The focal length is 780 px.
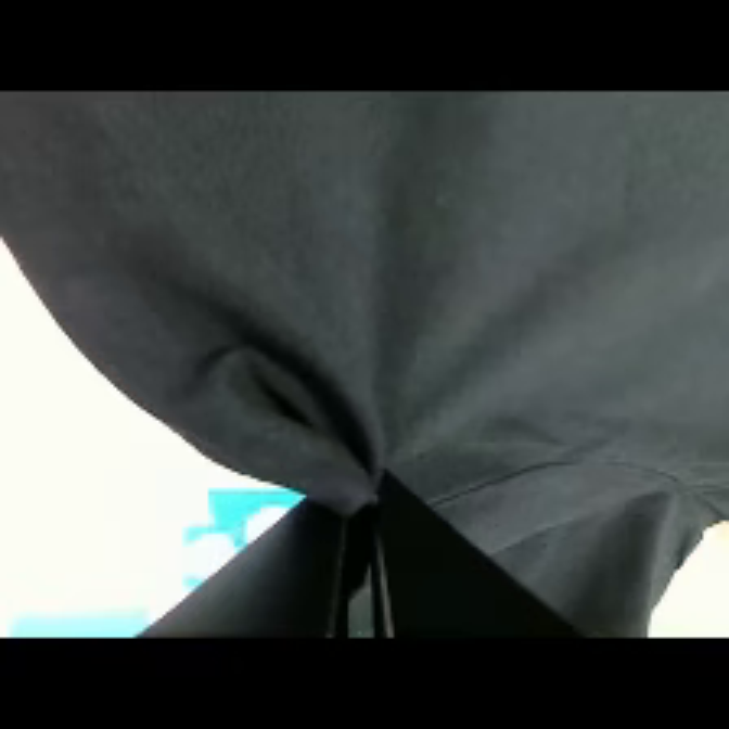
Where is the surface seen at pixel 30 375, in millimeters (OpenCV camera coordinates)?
(-70, 0, 178)

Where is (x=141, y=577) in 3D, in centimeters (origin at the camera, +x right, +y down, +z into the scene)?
(-5.5, 5.6, 21.7)

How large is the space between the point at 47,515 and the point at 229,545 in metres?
0.051

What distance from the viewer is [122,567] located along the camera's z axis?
0.213m

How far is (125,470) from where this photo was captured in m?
0.201

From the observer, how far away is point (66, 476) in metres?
0.194

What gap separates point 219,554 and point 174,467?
1.31 inches

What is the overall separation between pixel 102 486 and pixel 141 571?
30 mm

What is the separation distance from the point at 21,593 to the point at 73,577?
0.043 feet

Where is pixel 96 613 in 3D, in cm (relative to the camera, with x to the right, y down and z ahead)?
(-6.7, 6.5, 21.5)

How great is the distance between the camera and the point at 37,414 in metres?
0.183

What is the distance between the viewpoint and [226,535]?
221mm

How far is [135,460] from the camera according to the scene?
0.659ft

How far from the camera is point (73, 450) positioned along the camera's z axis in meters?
0.192

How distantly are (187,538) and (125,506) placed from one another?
0.070 ft

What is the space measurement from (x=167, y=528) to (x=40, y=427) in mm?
47

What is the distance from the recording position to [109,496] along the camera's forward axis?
0.664 ft

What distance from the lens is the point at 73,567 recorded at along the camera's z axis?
0.207 metres
